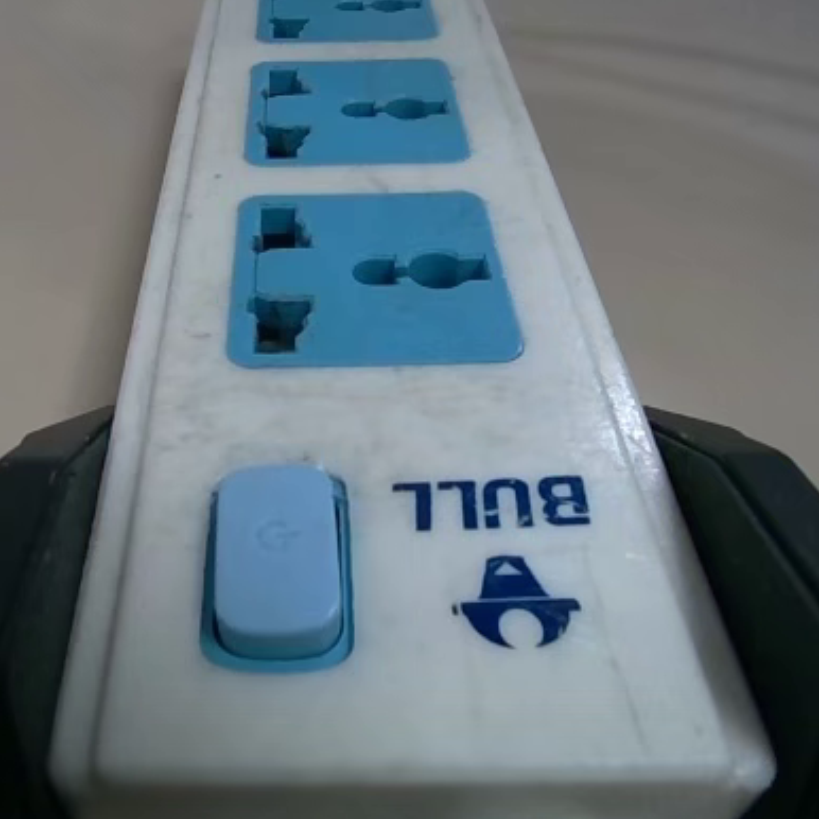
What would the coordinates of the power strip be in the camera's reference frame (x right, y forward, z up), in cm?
(0.9, 7.0, -2.0)
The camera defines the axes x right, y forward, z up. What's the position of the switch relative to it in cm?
(-0.1, 7.0, -1.4)
